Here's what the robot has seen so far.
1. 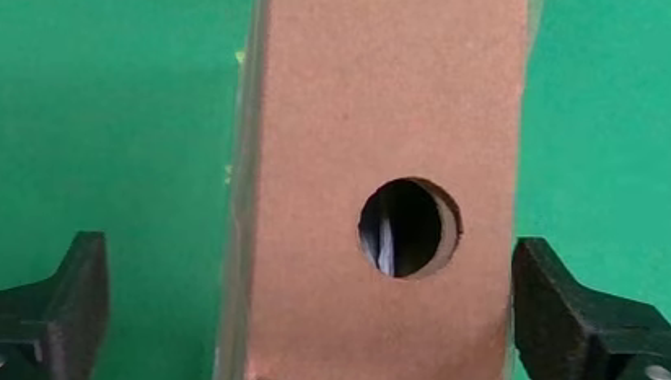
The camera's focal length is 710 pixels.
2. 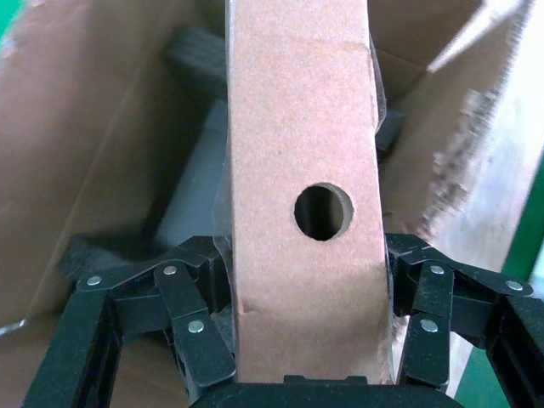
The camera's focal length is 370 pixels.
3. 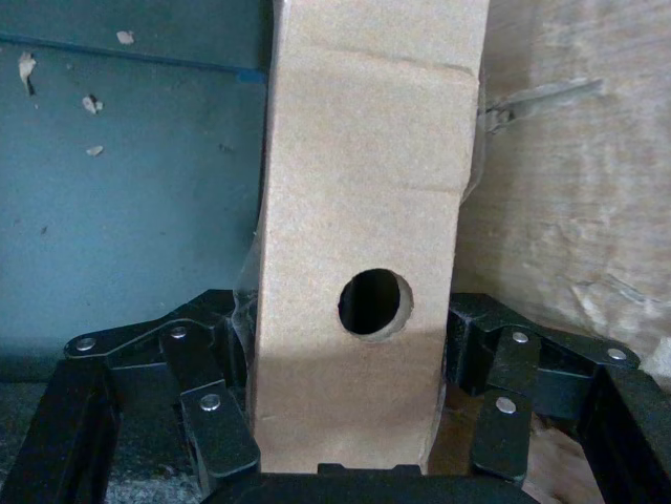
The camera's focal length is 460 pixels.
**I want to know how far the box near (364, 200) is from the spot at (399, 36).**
My estimate is 4.1 cm.

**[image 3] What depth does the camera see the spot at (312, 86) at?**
That's 11.0 cm.

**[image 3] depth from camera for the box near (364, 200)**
Roughly 11.6 cm.

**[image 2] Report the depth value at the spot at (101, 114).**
37.3 cm from the camera.

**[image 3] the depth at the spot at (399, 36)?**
I'd estimate 11.3 cm.

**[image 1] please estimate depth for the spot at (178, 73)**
Roughly 37.1 cm from the viewpoint.

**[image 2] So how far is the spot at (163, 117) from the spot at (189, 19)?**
roughly 12.3 cm

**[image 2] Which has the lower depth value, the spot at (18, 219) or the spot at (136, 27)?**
The spot at (18, 219) is closer to the camera.

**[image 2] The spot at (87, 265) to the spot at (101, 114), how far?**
Roughly 15.8 cm in a straight line.

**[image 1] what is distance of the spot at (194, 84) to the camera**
Its depth is about 37.1 cm.

